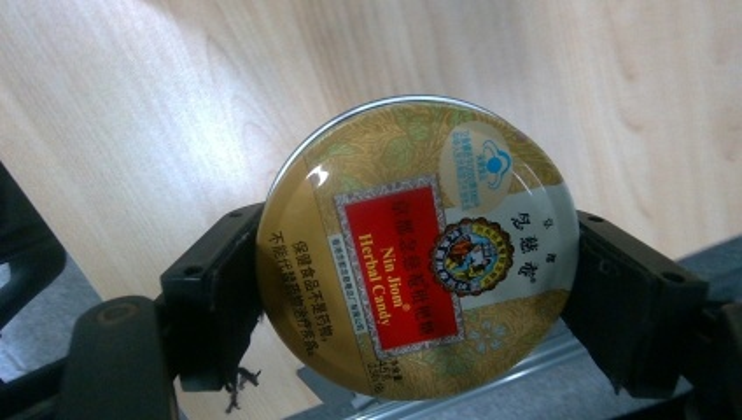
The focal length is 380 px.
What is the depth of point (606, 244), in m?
0.078
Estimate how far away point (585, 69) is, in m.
0.228
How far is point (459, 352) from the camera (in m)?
0.085
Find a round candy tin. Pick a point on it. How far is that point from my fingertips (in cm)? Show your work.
Where the fingertips would meet: at (400, 231), depth ≈ 11.2 cm
Round candy tin: at (419, 231), depth ≈ 7.8 cm
Ahead = object depth - fingertip depth = 7.8 - 11.2 = -3.4 cm
Right of the fingertips ≈ 0.1 cm
Down from the fingertips ≈ -0.2 cm
Distance = √(ahead² + right² + down²) = √((-3.4)² + 0.1² + (-0.2)²) = 3.4 cm
